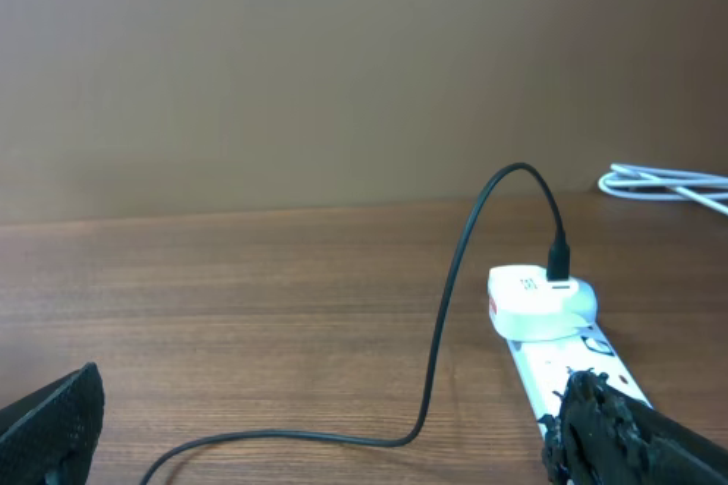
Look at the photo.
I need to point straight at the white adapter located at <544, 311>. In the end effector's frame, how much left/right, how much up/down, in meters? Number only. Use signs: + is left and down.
[-0.143, 0.120]
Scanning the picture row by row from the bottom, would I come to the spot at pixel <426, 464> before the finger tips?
yes
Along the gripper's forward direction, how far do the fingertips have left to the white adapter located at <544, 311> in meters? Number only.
0.198
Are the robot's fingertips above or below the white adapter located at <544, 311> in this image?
below
